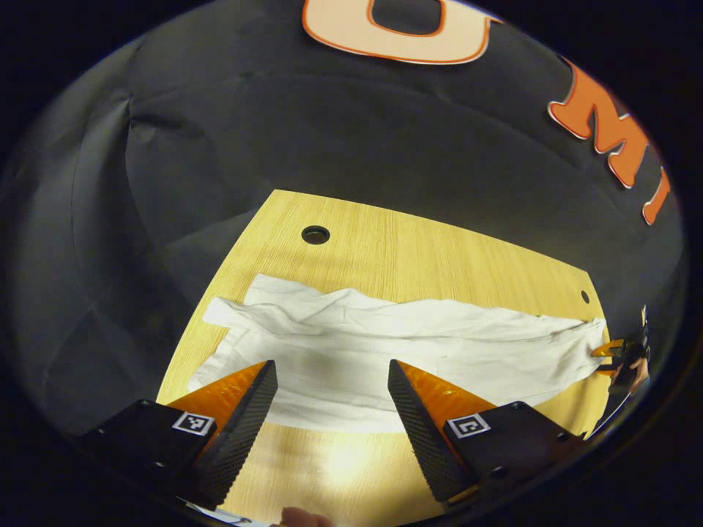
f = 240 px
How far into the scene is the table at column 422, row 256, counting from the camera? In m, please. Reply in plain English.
The table at column 422, row 256 sits 0.476m from the camera.
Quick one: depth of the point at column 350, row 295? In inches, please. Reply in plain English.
In camera coordinates, the point at column 350, row 295 has a depth of 14.1in.
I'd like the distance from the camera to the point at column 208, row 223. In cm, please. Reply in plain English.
The camera sees the point at column 208, row 223 at a depth of 48.9cm.
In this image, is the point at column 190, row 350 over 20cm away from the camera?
yes
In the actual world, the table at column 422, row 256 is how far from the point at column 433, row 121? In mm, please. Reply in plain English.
Measured in 3D, the distance from the table at column 422, row 256 to the point at column 433, row 121 is 305mm.
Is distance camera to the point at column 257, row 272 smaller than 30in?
yes
